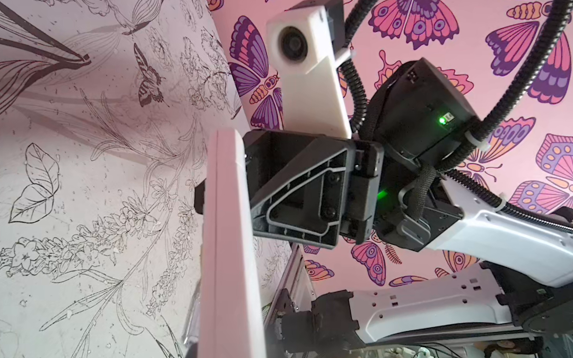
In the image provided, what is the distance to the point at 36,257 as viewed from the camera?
205 mm

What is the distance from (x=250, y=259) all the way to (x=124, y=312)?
0.800 feet

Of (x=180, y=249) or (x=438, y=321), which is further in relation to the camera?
(x=438, y=321)

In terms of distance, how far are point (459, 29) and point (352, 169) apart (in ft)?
2.10

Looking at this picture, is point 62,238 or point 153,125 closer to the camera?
point 62,238

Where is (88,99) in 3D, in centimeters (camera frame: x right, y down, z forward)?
(-20.7, -7.8, 29.6)

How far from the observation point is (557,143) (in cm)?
72.2

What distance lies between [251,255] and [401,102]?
0.690 feet

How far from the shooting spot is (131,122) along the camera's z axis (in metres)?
0.35

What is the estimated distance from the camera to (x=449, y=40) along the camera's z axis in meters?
0.71

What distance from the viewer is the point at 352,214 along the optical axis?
22.2cm

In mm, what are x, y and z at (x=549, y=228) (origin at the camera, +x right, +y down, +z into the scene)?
(267, 49, 375)

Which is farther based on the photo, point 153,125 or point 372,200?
point 153,125

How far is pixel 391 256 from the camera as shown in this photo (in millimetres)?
839

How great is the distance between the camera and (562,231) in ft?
1.25

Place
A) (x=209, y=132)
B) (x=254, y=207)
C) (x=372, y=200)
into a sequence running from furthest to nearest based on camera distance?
(x=209, y=132)
(x=372, y=200)
(x=254, y=207)

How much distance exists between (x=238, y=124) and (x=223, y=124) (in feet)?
0.26

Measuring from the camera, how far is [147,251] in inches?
12.54

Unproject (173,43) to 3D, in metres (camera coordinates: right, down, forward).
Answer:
(-0.194, -0.215, 0.509)

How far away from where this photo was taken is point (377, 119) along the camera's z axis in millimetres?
277

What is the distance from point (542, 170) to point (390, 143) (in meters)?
0.64

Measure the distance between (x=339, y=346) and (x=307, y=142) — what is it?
0.40 metres

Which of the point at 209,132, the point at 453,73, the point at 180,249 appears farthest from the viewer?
the point at 453,73
